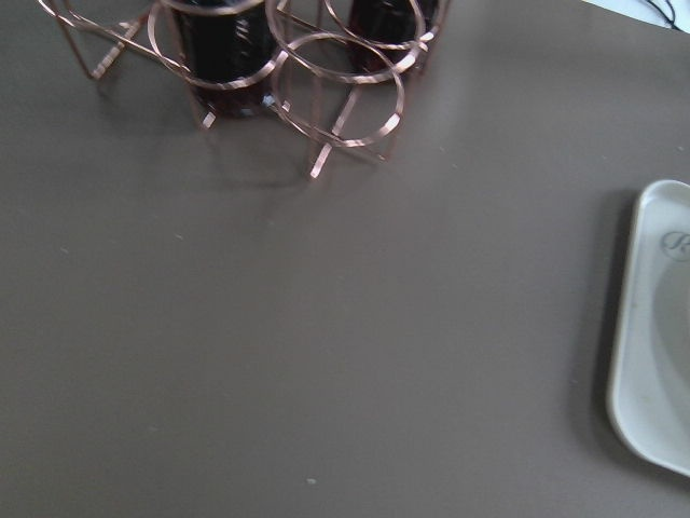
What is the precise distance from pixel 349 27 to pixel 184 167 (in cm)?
15.7

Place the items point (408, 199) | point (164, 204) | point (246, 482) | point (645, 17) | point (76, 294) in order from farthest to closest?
point (645, 17) > point (408, 199) > point (164, 204) > point (76, 294) > point (246, 482)

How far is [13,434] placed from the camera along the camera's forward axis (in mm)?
293

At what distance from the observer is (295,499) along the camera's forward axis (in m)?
0.302

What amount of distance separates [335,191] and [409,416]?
167 millimetres

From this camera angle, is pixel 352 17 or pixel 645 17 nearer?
pixel 352 17

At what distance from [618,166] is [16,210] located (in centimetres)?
45.8

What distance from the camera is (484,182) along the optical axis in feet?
1.291

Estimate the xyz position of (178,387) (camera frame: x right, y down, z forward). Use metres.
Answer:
(-0.105, 0.079, 0.314)

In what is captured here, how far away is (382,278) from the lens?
14.02 inches

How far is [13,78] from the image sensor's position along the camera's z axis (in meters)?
0.371

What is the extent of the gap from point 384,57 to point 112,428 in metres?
0.303

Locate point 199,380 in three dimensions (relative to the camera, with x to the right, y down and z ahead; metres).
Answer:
(-0.092, 0.075, 0.317)

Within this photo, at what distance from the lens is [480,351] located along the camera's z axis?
0.347 m

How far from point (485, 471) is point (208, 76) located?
0.313 metres

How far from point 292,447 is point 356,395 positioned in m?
0.051

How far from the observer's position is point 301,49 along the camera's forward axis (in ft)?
1.342

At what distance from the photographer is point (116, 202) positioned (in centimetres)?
35.0

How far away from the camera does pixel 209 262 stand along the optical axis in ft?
1.128

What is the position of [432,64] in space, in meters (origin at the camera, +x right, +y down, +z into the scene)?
(0.074, -0.168, 0.426)

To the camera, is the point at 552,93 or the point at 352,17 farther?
the point at 552,93

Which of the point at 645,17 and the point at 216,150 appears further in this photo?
the point at 645,17

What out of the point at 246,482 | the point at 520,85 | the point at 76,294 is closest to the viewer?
the point at 246,482
